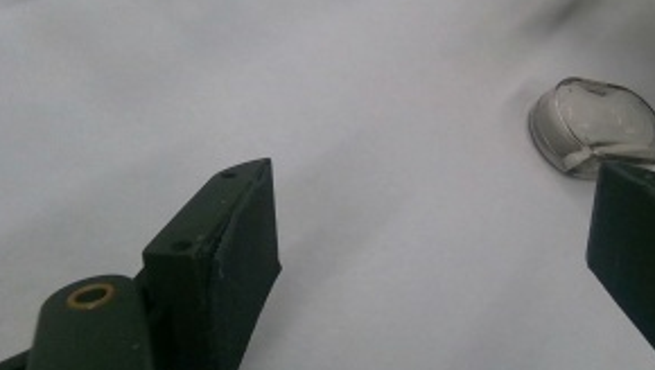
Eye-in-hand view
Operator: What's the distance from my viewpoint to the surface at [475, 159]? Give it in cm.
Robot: 18.5
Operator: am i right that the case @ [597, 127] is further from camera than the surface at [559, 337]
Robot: Yes
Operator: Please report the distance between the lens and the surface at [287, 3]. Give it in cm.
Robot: 18.8
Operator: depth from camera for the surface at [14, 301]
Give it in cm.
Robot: 12.2
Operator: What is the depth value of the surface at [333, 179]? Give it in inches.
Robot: 6.4
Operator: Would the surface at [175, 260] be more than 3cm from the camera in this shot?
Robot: Yes
